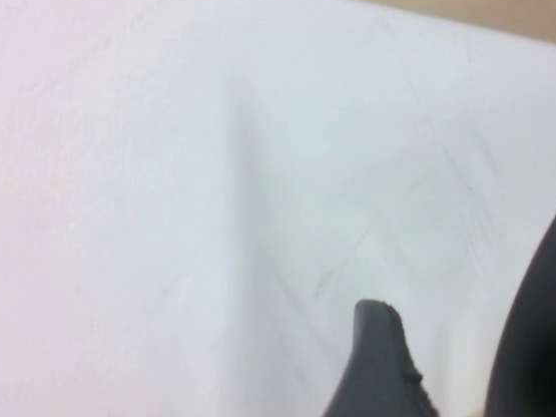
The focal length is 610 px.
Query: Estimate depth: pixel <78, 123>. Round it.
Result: Pixel <78, 123> sits about 0.31 metres away.
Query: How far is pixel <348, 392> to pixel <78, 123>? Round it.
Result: About 0.26 metres, straight-line.
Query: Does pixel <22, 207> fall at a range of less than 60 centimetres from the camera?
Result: yes
